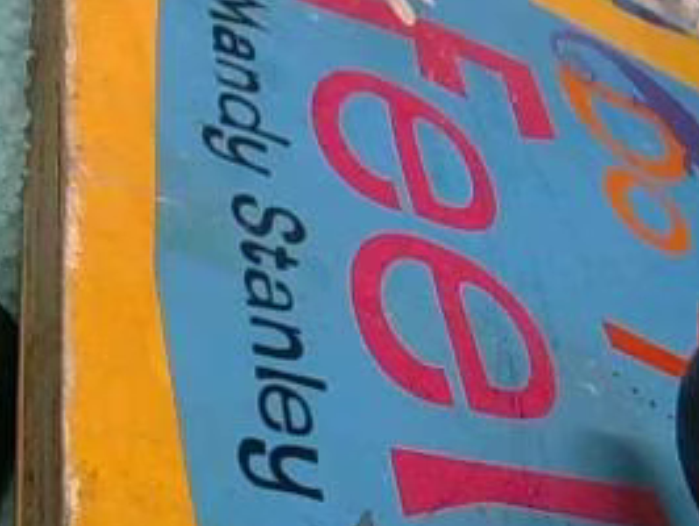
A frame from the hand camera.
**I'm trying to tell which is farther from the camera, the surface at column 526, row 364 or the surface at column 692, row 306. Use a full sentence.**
Between the surface at column 526, row 364 and the surface at column 692, row 306, the greater distance from the camera belongs to the surface at column 692, row 306.

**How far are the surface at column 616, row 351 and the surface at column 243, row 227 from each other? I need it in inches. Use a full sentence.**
Measured point to point, the surface at column 616, row 351 and the surface at column 243, row 227 are 2.0 inches apart.

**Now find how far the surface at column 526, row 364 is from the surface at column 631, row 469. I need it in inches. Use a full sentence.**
From the surface at column 631, row 469 to the surface at column 526, row 364 it is 0.6 inches.

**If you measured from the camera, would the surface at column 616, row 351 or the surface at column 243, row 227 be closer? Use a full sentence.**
Between the surface at column 616, row 351 and the surface at column 243, row 227, the lens is nearest to the surface at column 243, row 227.

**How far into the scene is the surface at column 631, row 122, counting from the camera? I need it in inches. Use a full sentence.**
Along the camera's viewing axis, the surface at column 631, row 122 is 6.4 inches out.

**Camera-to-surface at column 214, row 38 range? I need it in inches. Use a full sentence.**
The distance between the camera and the surface at column 214, row 38 comes out to 4.4 inches.

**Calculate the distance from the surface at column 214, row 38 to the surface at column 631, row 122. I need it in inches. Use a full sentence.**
A straight line from the surface at column 214, row 38 to the surface at column 631, row 122 would be 3.0 inches long.

